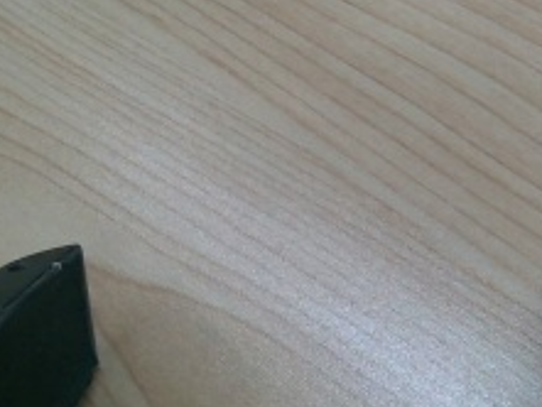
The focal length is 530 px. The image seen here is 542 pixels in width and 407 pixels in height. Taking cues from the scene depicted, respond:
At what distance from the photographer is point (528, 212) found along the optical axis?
0.342 ft

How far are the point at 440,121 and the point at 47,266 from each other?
0.084m

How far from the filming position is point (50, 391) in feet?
0.238

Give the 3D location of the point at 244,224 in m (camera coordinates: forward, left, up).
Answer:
(0.107, 0.005, -0.004)

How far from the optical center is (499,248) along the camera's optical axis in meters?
0.101

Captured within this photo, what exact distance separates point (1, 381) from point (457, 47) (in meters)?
0.116

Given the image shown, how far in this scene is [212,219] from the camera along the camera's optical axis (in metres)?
0.107

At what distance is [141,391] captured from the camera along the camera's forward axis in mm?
91

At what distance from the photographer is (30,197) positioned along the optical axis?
0.113 metres

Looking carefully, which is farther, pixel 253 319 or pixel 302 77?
pixel 302 77

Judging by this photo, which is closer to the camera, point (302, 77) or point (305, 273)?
point (305, 273)

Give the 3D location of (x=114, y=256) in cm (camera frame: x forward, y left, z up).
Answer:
(10.5, 3.0, -1.0)

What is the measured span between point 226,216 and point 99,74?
1.96 inches

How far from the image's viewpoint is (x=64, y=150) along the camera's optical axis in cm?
11.8

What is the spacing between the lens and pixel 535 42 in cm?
12.7

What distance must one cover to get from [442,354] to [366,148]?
4.6cm

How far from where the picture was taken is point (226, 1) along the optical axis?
5.50 inches

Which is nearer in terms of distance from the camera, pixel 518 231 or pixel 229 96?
pixel 518 231

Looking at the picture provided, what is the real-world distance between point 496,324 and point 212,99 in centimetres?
7.7

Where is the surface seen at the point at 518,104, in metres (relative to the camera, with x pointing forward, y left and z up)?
(0.118, -0.056, 0.022)

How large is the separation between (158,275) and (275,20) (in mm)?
71
